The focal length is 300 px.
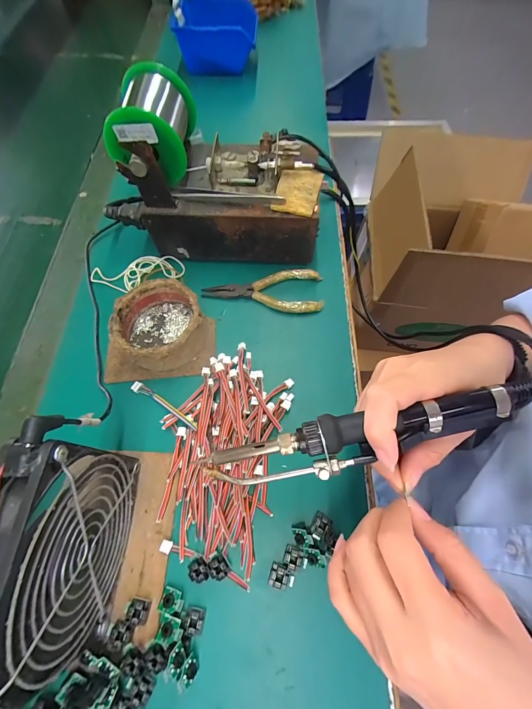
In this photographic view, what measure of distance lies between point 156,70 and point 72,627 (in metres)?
0.431

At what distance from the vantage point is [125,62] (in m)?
0.549

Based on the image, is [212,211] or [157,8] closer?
[212,211]

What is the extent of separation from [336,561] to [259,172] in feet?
1.149

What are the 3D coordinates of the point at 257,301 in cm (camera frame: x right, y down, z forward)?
(-0.9, -5.9, 33.1)

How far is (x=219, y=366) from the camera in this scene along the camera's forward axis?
0.285m

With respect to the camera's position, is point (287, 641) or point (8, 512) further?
point (287, 641)

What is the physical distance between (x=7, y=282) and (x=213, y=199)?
26.5 cm

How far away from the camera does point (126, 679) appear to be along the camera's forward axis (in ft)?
0.667

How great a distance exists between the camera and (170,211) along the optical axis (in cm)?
29.4

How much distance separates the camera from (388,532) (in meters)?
0.153

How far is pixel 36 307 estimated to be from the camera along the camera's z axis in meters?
0.334

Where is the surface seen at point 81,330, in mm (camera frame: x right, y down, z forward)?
(-197, -26, 318)

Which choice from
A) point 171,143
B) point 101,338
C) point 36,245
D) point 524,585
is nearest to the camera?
point 524,585

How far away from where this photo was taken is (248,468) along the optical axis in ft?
0.816

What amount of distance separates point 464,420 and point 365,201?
94.3 centimetres

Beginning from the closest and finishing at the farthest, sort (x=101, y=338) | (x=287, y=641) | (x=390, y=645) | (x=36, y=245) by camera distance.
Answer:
(x=390, y=645)
(x=287, y=641)
(x=101, y=338)
(x=36, y=245)

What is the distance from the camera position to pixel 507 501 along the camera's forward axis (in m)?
0.219

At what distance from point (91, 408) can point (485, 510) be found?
0.345 metres

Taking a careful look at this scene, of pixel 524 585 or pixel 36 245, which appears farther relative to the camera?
pixel 36 245

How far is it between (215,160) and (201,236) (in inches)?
2.87

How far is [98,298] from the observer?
0.336 meters

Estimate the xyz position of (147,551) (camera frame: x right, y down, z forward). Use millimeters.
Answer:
(-94, 156, 237)
